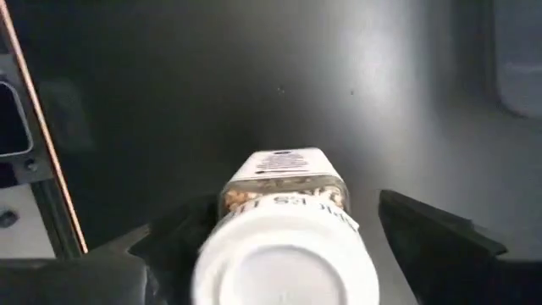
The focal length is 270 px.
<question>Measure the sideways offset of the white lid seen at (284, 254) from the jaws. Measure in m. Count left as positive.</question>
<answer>0.008</answer>
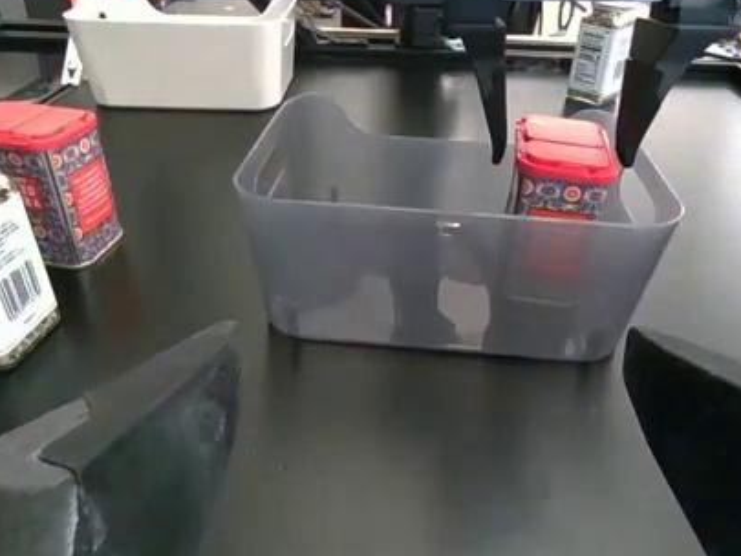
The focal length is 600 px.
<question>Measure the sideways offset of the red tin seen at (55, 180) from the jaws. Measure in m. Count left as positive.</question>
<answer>0.190</answer>
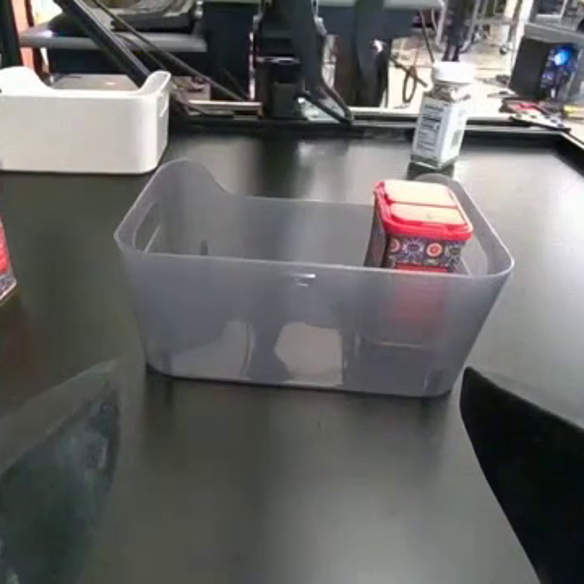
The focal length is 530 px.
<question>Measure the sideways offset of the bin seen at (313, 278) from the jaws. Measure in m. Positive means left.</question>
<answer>-0.021</answer>
